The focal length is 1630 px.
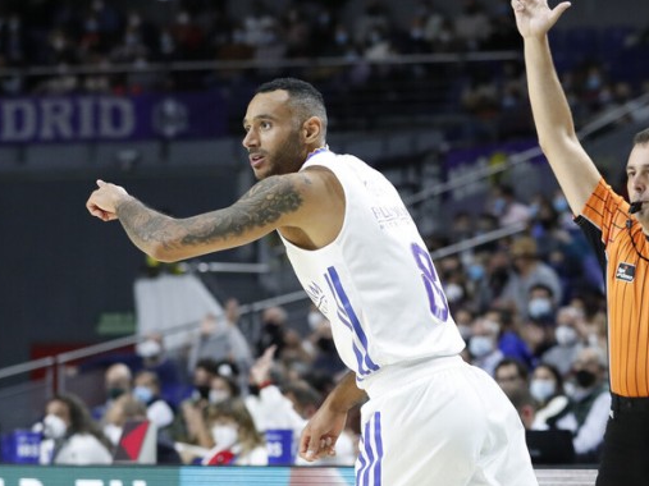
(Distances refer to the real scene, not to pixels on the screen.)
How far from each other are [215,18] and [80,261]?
481 cm

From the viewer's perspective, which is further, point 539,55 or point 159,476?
point 159,476

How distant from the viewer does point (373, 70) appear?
2428cm

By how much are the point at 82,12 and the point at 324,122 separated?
83.9 feet

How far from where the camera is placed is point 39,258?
26.2 meters

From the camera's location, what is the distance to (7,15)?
30.5m

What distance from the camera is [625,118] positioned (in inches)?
752

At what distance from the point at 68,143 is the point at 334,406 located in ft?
67.5

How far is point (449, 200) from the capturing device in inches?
778

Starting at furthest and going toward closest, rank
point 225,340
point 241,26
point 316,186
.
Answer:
1. point 241,26
2. point 225,340
3. point 316,186

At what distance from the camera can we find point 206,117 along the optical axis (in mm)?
24321

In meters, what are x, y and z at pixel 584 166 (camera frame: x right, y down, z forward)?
(0.84, -0.25, 5.20)

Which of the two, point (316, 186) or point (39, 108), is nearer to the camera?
point (316, 186)

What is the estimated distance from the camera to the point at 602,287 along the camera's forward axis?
15.1m

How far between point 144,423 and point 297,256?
7578mm

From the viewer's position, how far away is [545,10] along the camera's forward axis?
526 centimetres

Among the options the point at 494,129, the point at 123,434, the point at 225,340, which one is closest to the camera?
the point at 123,434

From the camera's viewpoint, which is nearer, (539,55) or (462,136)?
(539,55)

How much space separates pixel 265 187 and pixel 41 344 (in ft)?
72.5

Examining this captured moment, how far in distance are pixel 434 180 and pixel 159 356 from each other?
5450 millimetres

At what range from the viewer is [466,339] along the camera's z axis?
48.8ft

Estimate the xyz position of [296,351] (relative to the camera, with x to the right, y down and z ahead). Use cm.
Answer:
(-26, 101, 1524)

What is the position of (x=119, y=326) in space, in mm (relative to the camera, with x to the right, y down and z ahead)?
(-3153, 1298, 25416)
